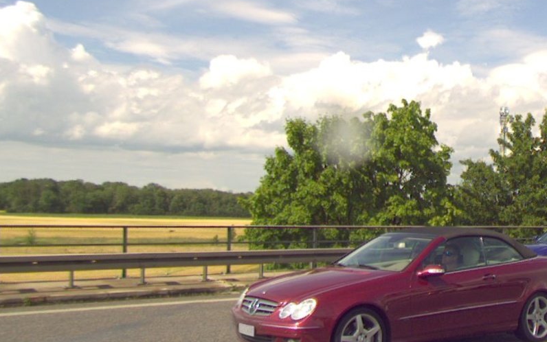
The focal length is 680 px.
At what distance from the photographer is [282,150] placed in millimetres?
26491

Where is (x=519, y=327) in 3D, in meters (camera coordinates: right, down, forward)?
(2.97, 1.84, 7.86)

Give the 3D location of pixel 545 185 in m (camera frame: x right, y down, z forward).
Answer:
(12.40, 0.58, 29.68)

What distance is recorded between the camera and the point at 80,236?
14983 mm

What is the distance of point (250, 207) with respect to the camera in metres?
28.0

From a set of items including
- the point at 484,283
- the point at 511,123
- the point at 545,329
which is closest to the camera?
the point at 484,283

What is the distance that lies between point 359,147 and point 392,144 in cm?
141

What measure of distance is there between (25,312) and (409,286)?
6826mm

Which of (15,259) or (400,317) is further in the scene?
(15,259)

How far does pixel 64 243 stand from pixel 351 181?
39.3ft

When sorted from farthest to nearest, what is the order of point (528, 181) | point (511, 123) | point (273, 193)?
1. point (511, 123)
2. point (528, 181)
3. point (273, 193)

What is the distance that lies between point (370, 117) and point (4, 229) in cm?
1663

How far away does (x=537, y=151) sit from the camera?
3098 centimetres

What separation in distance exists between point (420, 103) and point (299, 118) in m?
5.01

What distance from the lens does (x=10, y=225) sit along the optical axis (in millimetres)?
14520

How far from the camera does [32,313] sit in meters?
11.1

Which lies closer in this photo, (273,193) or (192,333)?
(192,333)

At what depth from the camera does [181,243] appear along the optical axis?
16.0 meters

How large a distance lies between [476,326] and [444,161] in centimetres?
2010

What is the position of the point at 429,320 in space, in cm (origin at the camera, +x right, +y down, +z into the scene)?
(165, 154, 708)

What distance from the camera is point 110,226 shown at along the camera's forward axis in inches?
605

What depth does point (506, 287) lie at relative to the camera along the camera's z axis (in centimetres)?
758

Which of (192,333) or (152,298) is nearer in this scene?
(192,333)
